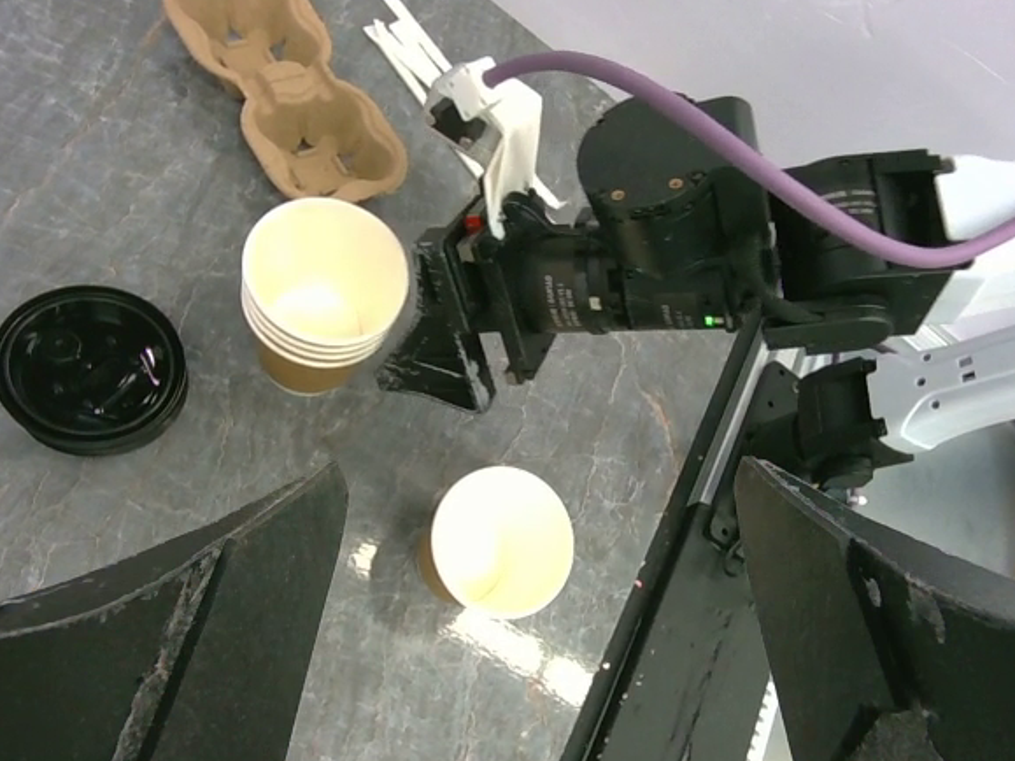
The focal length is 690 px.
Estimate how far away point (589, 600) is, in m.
0.512
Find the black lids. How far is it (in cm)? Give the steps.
Position in the image: (88, 369)
Edge pixels: (88, 286), (88, 455)
Size in pixels = 455 - 286 = 169 px
Real size ~ 9.4 cm
Depth = focal length * real size / size in pixels = 690 * 9.4 / 169 = 38.4 cm
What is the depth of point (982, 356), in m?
0.440
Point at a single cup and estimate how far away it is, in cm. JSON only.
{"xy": [498, 540], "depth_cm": 48.6}
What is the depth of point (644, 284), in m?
0.316
